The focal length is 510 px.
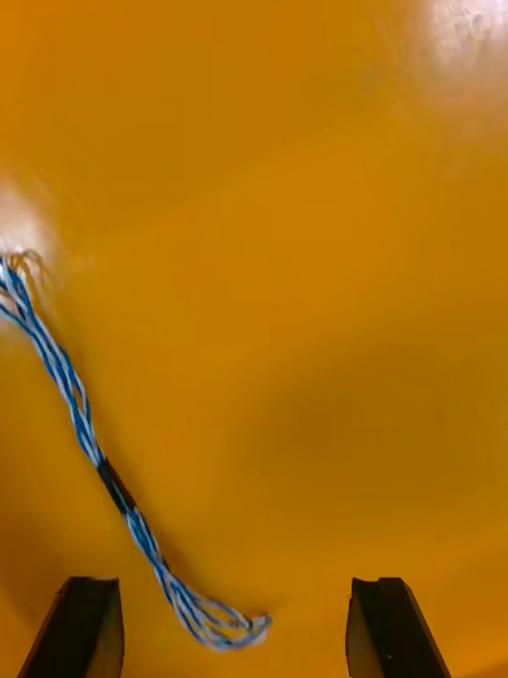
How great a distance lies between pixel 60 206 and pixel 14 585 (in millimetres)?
127

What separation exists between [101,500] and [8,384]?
0.047 m

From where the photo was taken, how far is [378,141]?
0.462 feet

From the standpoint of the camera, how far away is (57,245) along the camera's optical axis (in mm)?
142

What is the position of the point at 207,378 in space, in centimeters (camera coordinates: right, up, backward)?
(-1.4, -1.2, -15.4)

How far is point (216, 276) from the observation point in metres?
0.147

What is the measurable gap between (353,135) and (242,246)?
43 millimetres

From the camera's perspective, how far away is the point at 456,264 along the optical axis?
0.493ft

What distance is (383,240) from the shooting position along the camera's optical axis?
0.483 feet

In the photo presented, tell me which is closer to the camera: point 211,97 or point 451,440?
point 211,97

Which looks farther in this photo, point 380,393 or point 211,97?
point 380,393

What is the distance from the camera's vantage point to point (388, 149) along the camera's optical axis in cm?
14.2

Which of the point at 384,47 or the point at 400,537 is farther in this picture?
the point at 400,537

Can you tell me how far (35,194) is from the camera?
0.454 feet

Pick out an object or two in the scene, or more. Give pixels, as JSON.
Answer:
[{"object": "twisted cable", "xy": [62, 373]}]

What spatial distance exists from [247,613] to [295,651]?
0.080 feet

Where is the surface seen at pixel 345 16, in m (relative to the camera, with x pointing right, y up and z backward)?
(0.024, 0.084, -0.133)

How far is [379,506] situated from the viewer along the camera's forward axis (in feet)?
0.552
